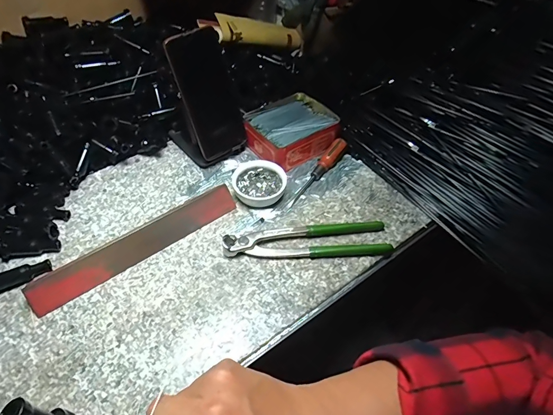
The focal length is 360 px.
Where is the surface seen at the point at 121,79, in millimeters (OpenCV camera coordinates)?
(-244, -202, 544)

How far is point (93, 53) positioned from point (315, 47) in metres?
0.43

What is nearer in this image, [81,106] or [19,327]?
[19,327]

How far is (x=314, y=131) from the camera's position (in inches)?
20.89

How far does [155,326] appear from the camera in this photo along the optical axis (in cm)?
36.5

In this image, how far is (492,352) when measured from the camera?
0.29 metres

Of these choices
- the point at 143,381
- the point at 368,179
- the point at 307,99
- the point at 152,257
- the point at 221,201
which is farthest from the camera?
the point at 307,99

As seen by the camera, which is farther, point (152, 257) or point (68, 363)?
point (152, 257)

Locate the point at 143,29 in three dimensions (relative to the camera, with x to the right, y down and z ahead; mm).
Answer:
(-240, -320, 622)

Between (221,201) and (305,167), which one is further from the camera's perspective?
(305,167)

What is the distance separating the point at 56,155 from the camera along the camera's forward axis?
18.72 inches

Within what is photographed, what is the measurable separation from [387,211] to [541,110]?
241 mm

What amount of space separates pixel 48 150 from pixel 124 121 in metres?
0.12

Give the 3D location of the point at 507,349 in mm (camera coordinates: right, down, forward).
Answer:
(176, 109, 293)

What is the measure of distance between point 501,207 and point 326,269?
24.5cm

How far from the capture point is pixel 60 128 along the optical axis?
48.0cm

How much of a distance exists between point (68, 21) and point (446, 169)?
0.65 meters

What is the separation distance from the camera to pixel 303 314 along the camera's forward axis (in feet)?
1.27

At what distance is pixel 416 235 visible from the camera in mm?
469

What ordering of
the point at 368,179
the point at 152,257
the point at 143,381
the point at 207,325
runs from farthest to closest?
the point at 368,179
the point at 152,257
the point at 207,325
the point at 143,381

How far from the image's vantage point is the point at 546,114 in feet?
1.64

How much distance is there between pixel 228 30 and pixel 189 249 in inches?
16.58

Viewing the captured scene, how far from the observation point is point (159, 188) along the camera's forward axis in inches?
19.67
